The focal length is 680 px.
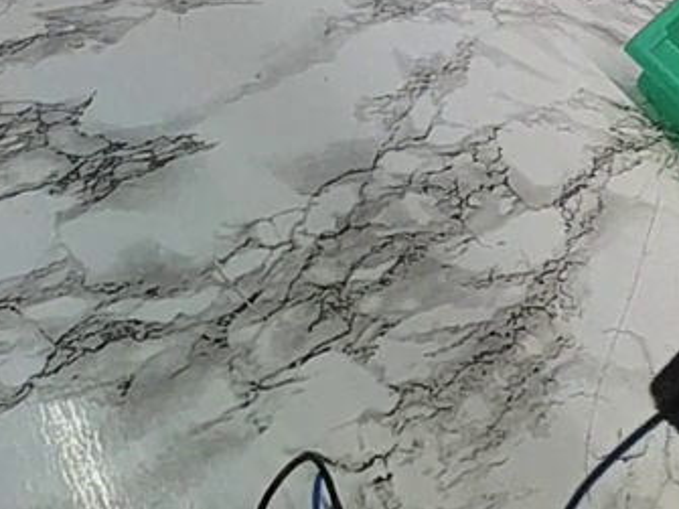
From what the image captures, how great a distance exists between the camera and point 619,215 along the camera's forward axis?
32.8cm

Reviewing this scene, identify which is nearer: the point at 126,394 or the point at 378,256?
the point at 126,394

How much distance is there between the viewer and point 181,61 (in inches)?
11.97

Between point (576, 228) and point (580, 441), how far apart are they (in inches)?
4.39

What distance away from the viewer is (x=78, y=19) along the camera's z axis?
306 mm

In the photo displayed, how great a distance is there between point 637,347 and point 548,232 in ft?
0.21

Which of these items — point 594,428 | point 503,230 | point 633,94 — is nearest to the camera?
point 594,428

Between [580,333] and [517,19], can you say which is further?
[517,19]

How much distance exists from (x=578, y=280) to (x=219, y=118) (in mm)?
170

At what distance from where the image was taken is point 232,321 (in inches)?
8.86

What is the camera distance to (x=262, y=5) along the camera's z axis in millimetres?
352

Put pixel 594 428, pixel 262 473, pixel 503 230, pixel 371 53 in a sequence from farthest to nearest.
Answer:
pixel 371 53, pixel 503 230, pixel 594 428, pixel 262 473

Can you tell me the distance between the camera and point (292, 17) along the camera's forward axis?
0.35 m

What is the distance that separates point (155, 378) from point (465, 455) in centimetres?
10.5

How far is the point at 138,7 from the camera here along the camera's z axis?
324mm

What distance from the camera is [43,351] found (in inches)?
7.80

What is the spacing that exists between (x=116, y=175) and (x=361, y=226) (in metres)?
0.10

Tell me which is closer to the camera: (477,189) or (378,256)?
(378,256)

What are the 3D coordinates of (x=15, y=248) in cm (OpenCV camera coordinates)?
(-11.1, -0.3, 21.7)

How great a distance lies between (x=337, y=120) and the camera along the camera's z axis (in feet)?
1.00

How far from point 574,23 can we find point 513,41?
86 millimetres

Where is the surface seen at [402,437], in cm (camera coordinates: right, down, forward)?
(2.1, 5.9, 21.7)

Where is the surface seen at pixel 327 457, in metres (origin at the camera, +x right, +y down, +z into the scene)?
(-0.003, 0.062, 0.205)
